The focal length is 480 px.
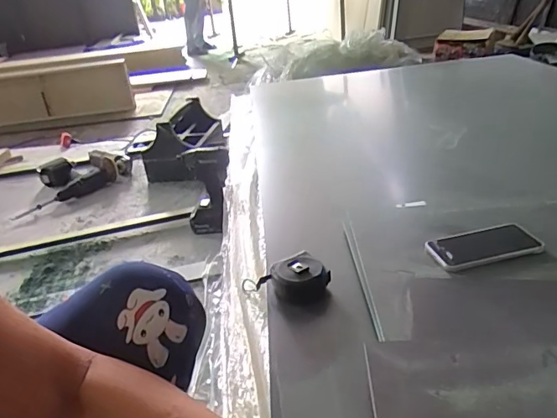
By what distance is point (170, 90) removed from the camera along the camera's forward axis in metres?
2.549

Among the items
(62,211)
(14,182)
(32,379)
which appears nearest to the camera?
(32,379)

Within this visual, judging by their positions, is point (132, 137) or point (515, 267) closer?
point (515, 267)

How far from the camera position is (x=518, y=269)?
694 mm

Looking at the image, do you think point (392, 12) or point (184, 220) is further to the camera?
point (392, 12)

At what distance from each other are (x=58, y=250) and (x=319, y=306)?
76.9cm

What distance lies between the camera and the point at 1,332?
282 mm

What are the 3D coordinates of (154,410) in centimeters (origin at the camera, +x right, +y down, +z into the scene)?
(-8.6, 13.9, 32.9)

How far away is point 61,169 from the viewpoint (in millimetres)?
1488

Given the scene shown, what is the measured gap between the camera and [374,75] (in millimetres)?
2200

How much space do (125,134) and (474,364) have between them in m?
1.897

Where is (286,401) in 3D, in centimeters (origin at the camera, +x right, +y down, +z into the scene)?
(1.0, 23.7, 58.5)

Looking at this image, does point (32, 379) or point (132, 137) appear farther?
point (132, 137)

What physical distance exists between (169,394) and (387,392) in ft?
0.911

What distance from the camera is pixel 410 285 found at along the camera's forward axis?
687mm

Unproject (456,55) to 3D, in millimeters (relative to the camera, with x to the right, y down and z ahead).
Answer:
(777, -667, 2083)

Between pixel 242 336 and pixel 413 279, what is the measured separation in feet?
0.863

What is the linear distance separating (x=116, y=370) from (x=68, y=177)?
125.2cm

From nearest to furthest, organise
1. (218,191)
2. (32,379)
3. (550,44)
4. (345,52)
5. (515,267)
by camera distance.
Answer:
1. (32,379)
2. (515,267)
3. (218,191)
4. (550,44)
5. (345,52)

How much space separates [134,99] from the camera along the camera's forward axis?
2497mm

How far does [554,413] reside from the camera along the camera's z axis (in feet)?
1.542

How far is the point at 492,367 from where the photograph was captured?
527 millimetres

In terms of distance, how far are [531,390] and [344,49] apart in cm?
203.2
